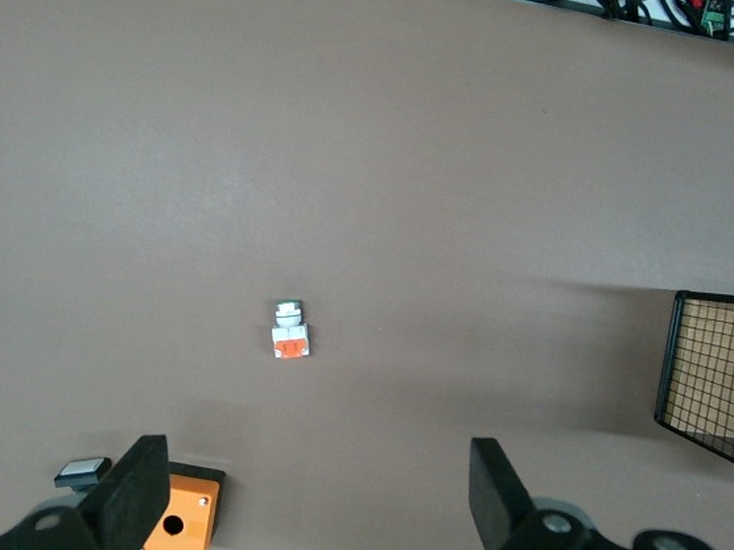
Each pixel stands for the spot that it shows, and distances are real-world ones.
From pixel 130,136, how far is pixel 528,474?
Around 0.607 meters.
Along the viewing direction, how far away is pixel 685,29?
Around 0.600 meters.
What's the depth to pixel 177,364?
Around 0.587 meters.
Camera-to-pixel 528,474 range?
Around 0.607 meters.
Depth estimate for pixel 717,231, please.
Around 0.603 meters.
Please tell me the depth of pixel 254,293 as seen from the camera.
Around 0.587 meters.
Let me know the depth of pixel 549,307.
Around 0.600 meters.
0.4 meters: is pixel 130,136 farther than that from the camera?
Yes.
